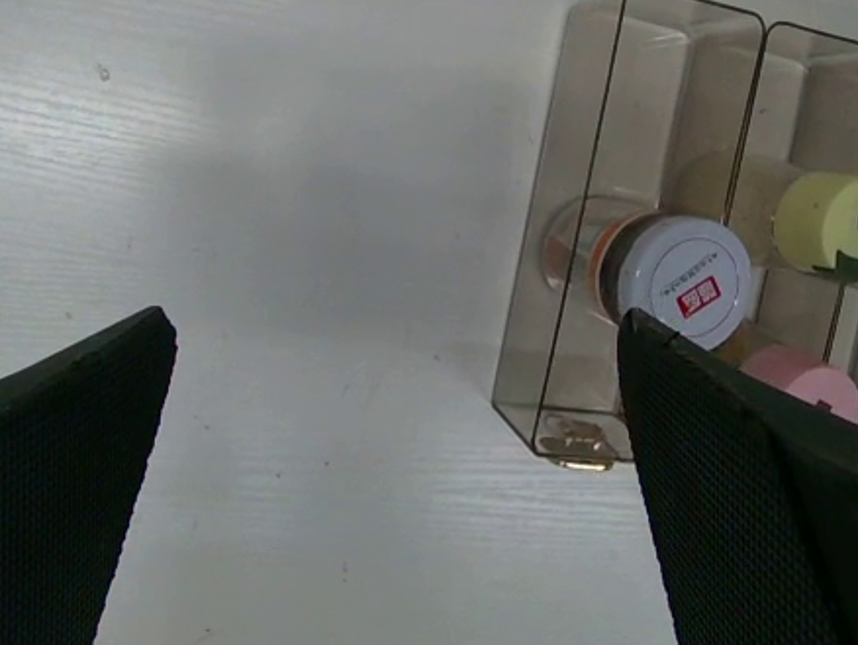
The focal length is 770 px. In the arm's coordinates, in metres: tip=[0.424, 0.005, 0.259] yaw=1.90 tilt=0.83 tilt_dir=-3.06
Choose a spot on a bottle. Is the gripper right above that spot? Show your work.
Bottle: pixel (680, 269)
Spot straight below the gripper: (283, 226)
Error right in the image: about 0.162 m
Error up in the image: about -0.013 m
Image right, in the arm's axes = (cos(yaw), sin(yaw)) = (cos(1.90), sin(1.90)) = (-0.323, 0.946)
Image up, in the arm's axes = (-sin(yaw), cos(yaw)) = (-0.946, -0.323)
Move = error right * image right + error up * image up = 0.162 * (-0.323, 0.946) + (-0.013) * (-0.946, -0.323) = (-0.040, 0.157) m
New position = tip + move = (0.424, 0.005) + (-0.040, 0.157) = (0.384, 0.162) m
Length of the move = sqrt((-0.040)^2 + 0.157^2) = 0.162 m
Lined up (within 0.02 m)? 0.162 >= 0.02, so no
